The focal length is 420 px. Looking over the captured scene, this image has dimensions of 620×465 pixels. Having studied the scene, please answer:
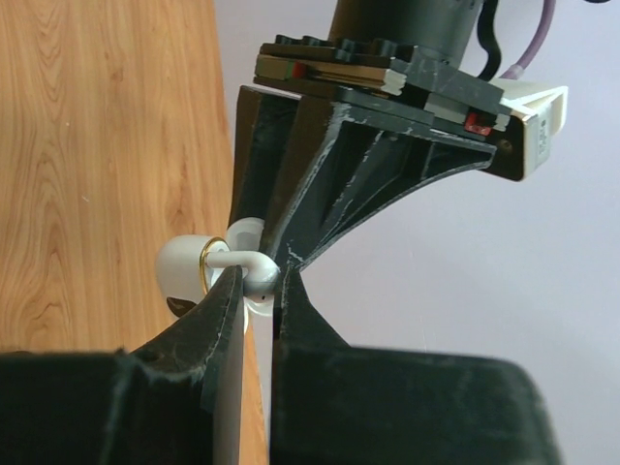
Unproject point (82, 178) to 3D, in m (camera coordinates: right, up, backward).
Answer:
(-0.196, 0.046, -0.341)

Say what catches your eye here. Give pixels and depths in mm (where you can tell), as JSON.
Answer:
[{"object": "cables", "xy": [543, 29]}, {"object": "earbud", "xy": [251, 264], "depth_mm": 142}, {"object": "thin gold ring", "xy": [203, 266]}]

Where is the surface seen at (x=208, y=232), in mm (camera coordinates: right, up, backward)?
(-132, 1, -529)

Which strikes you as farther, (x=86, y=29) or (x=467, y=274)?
(x=467, y=274)

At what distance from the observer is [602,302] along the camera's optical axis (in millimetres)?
485

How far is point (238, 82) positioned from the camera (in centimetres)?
63.9

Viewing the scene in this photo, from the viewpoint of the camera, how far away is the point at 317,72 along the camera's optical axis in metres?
0.152

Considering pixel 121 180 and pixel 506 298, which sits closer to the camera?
pixel 121 180

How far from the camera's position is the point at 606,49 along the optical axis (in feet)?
1.617

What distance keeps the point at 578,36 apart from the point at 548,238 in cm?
23.5

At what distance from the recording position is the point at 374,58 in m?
0.133

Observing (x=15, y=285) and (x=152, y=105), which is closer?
(x=15, y=285)

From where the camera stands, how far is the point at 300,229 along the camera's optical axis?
16.7 centimetres

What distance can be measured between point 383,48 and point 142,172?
0.347 meters

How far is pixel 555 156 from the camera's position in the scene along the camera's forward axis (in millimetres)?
506

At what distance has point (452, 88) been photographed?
0.158 meters

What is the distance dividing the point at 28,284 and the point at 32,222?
4.6 cm

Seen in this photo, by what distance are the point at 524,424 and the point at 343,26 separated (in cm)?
16.5
